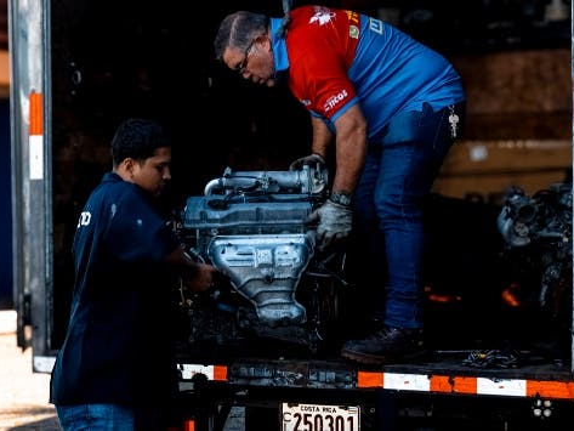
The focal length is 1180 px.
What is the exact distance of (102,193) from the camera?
4.35m

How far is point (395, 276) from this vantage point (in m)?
5.23

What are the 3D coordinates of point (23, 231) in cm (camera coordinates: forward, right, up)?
(571, -128, -8)

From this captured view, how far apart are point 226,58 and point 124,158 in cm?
114

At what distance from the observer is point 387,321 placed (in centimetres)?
519

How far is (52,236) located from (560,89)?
9336mm

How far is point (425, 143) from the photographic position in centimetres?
528

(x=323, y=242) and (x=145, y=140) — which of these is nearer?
(x=145, y=140)

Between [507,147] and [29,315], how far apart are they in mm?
9622

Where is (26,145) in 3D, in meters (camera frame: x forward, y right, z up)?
(5.63, -1.25, 0.34)

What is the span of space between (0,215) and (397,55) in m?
13.1

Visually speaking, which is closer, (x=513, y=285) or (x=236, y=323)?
(x=236, y=323)

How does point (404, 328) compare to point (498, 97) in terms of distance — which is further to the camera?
point (498, 97)

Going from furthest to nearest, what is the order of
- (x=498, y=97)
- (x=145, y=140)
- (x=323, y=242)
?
(x=498, y=97) → (x=323, y=242) → (x=145, y=140)

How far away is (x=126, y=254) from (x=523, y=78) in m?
10.2

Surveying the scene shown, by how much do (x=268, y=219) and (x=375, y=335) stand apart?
739 mm

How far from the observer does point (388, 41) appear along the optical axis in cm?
544

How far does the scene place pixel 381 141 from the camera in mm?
5479

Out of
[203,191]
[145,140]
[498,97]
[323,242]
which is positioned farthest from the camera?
[498,97]

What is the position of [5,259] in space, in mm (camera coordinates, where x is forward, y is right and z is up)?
(17478, -4203, -652)

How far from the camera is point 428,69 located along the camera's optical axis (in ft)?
17.8

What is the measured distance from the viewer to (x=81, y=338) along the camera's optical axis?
427cm

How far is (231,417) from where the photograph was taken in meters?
6.30
